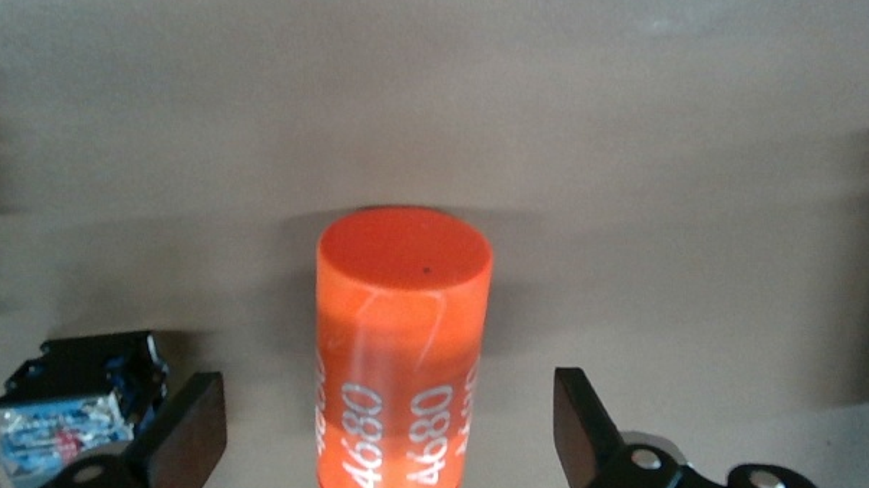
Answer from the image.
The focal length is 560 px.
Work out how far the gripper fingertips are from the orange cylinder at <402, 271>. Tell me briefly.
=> The orange cylinder at <402, 271> lies roughly 4.8 cm from the fingertips.
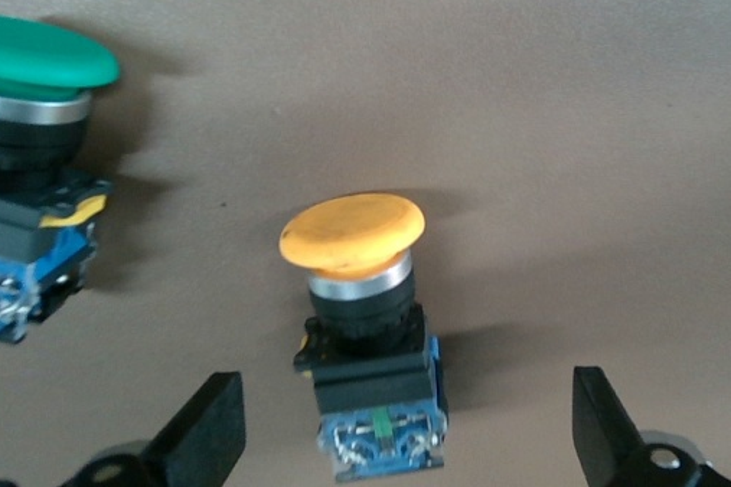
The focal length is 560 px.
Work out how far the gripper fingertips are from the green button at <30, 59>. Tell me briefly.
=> The green button at <30, 59> lies roughly 12.9 cm from the fingertips.
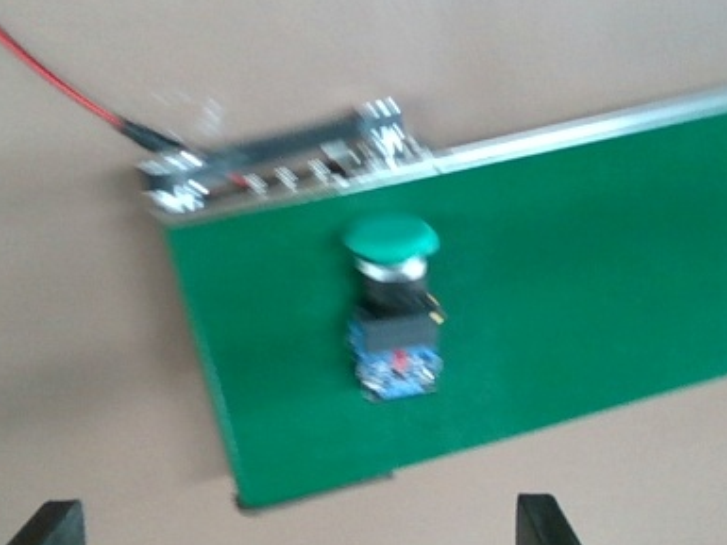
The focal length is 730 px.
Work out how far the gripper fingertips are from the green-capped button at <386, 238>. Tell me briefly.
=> The green-capped button at <386, 238> lies roughly 17.7 cm from the fingertips.
